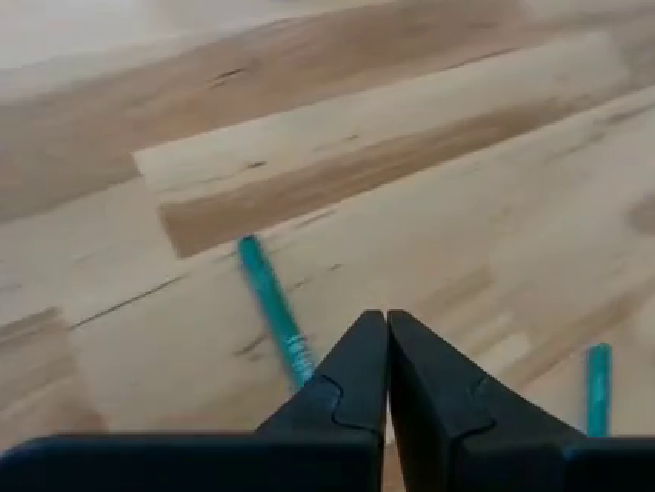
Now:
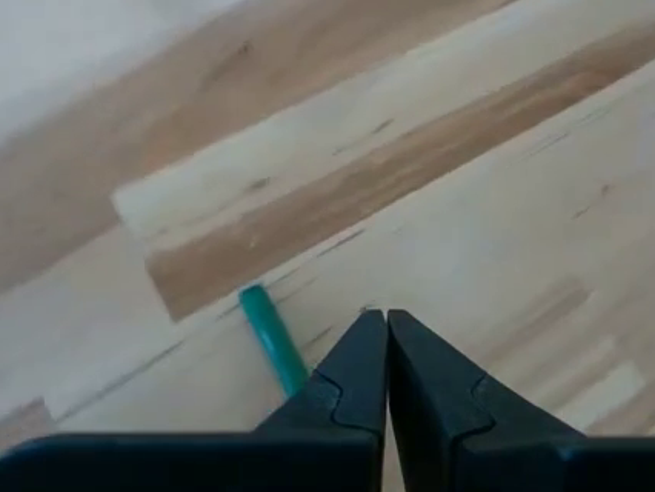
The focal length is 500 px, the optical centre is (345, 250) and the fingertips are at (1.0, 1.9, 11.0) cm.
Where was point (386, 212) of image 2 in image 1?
[352, 201]
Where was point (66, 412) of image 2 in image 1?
[79, 322]
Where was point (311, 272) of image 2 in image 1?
[294, 236]
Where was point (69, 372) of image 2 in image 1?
[84, 289]
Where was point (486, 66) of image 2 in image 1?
[427, 110]
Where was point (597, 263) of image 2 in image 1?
[501, 259]
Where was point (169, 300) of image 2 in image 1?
[176, 242]
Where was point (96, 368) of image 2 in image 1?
[108, 288]
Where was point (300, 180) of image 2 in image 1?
[287, 166]
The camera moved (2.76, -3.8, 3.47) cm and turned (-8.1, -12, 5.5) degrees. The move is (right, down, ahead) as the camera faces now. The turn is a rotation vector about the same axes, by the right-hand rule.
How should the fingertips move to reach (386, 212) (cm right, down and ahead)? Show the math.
Same point in image 1: (352, 201)
Lens distortion: small
Without the rotation = (352, 201) rotated by (8.1, 12, -5.5) degrees = (452, 120)
Disparity in y = 120 - 212 = -92 px
Pixels from centre = 120 - 250 = -130 px
Depth = (focal length * move down - pixels from centre * move ahead) / disparity = (500 * (-3.8) - (-130) * 3.47) / (-92) = (-1900 - (-451.1)) / (-92) = -1448.9 / (-92) = 15.7 cm
Right of the camera = (x - centre x) * depth / focal length = (386 - 345) * 15.7 / 500 = 1.3 cm
Down from the camera = (y - centre y) * depth / focal length = (212 - 250) * 15.7 / 500 = -1.2 cm
Offset = (right, down, depth) - fingertips = (1.3, -1.2, 15.7) - (1.0, 1.9, 11.0) = (0.3, -3.1, 4.7) cm
Would the fingertips close on that exact spot? no
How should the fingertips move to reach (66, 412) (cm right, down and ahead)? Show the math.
Same point in image 1: (79, 322)
Lens distortion: small
Without the rotation = (79, 322) rotated by (8.1, 12, -5.5) degrees = (208, 266)
Disparity in y = 266 - 412 = -146 px
Pixels from centre = 266 - 250 = 16 px
Depth = (focal length * move down - pixels from centre * move ahead) / disparity = (500 * (-3.8) - 16 * 3.47) / (-146) = (-1900 - 55.52) / (-146) = -1955.52 / (-146) = 13.4 cm
Right of the camera = (x - centre x) * depth / focal length = (66 - 345) * 13.4 / 500 = -7.5 cm
Down from the camera = (y - centre y) * depth / focal length = (412 - 250) * 13.4 / 500 = 4.3 cm
Offset = (right, down, depth) - fingertips = (-7.5, 4.3, 13.4) - (1.0, 1.9, 11.0) = (-8.5, 2.4, 2.4) cm
Would the fingertips close on that exact spot? no
